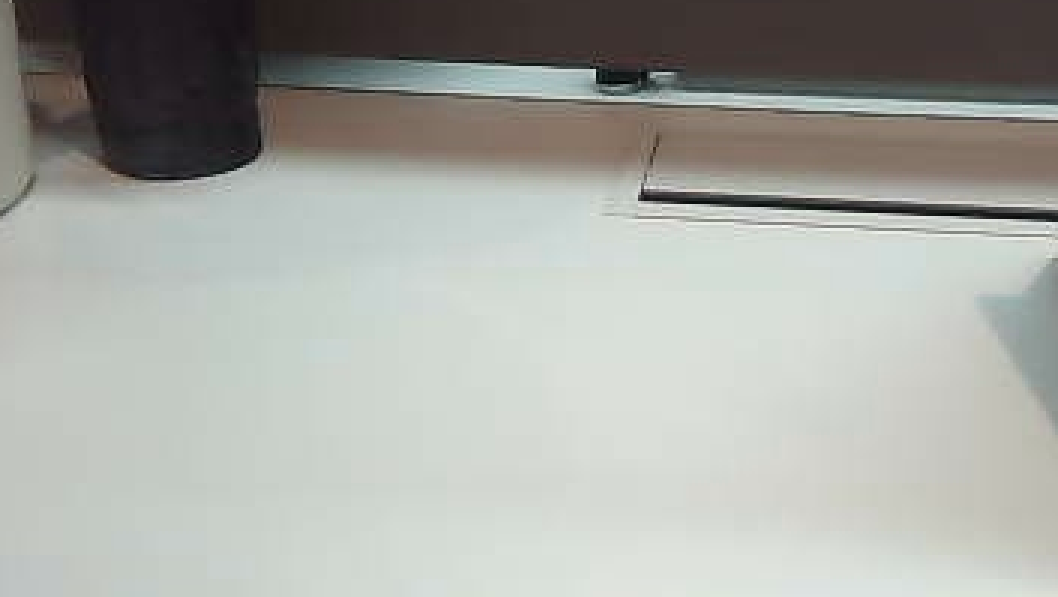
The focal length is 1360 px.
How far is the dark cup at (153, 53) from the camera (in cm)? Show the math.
Actual span ≈ 7.3 cm
Edge pixels: (85, 61), (252, 44)
Span in pixels = sqrt((252 - 85)^2 + (61 - 44)^2) = 168 px
Distance from the camera = focal length * actual span / span in pixels = 1360 * 7.3 / 168 = 59.1 cm
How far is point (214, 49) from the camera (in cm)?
62.3
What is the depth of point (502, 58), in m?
0.73
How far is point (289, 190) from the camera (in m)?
0.63
